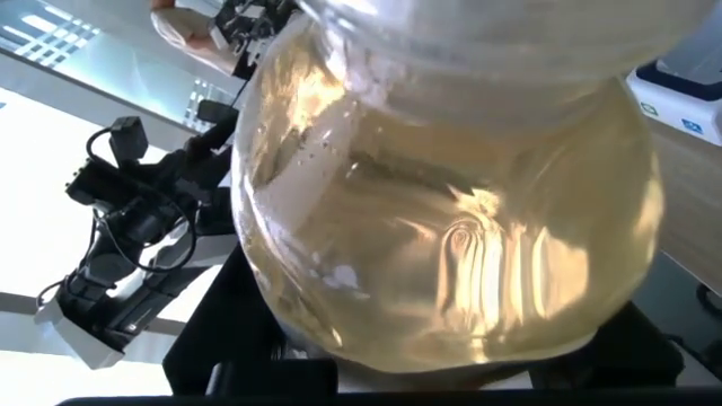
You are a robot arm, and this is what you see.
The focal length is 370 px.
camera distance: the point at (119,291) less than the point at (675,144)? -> no
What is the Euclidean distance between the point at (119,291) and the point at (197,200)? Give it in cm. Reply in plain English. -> About 23.0 cm apart.
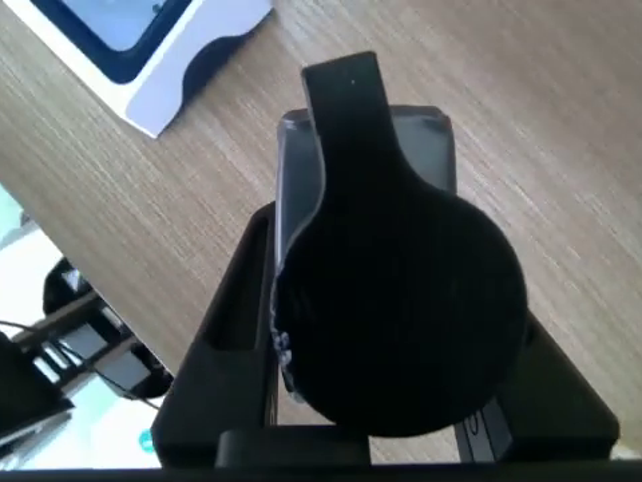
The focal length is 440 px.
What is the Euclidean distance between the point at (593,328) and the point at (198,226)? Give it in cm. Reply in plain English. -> About 22.5 cm apart.
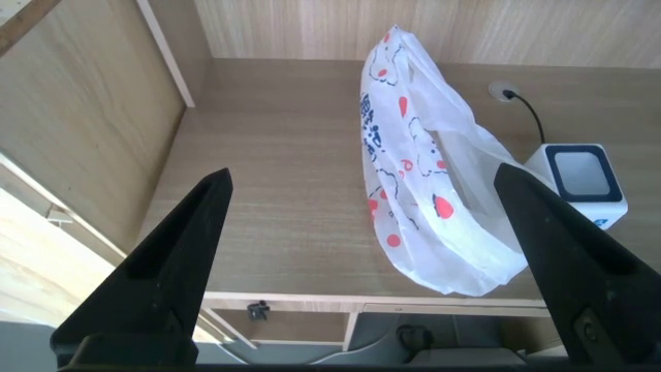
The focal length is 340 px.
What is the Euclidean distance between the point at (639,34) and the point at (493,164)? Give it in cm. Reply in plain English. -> About 43.1 cm apart.
